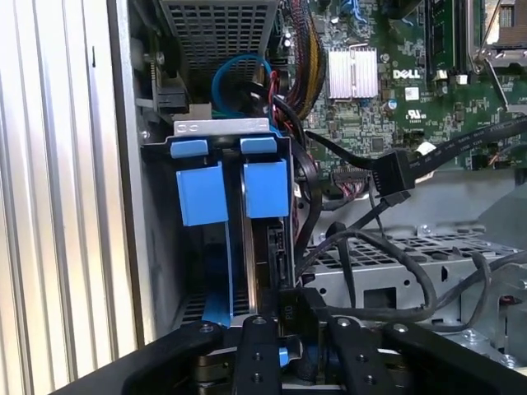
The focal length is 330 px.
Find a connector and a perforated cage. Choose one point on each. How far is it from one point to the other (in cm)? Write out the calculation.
Connector: at (392, 173), depth: about 11.5 cm
Perforated cage: at (216, 30), depth: about 16.7 cm
Difference across the image: about 10.4 cm
Depth difference = 16.7 - 11.5 = 5.2 cm
Total distance = sqrt(difference across the image^2 + depth difference^2) = sqrt(10.4^2 + 5.2^2) = 11.6 cm
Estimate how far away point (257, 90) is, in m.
0.215
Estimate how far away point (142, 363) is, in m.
0.090
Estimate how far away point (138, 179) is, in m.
0.137
